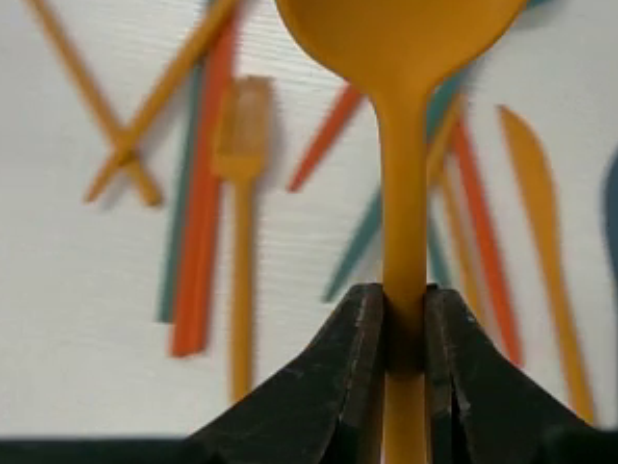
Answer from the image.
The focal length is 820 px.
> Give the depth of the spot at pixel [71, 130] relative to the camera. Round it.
15 inches
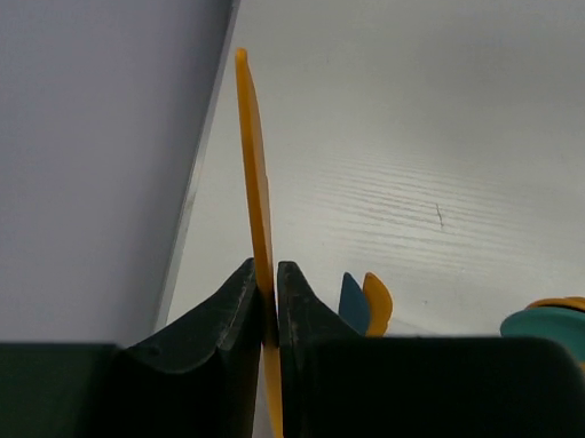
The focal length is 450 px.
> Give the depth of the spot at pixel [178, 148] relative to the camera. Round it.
16 inches
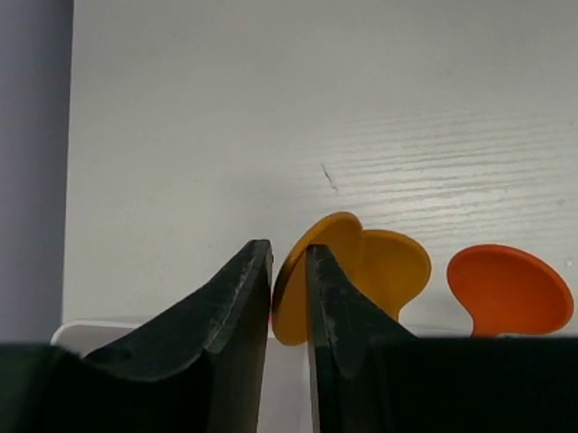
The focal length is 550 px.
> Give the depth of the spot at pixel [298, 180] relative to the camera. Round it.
13 inches
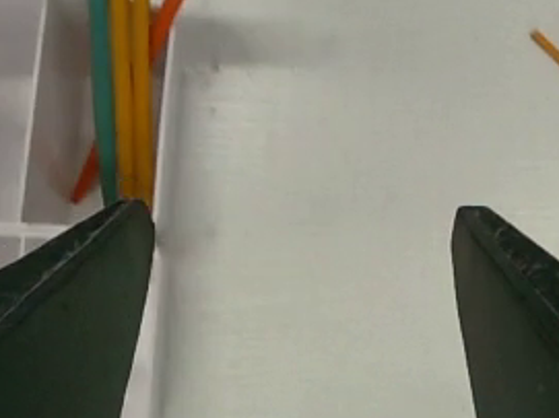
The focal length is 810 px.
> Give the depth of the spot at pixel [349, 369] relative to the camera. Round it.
16 inches
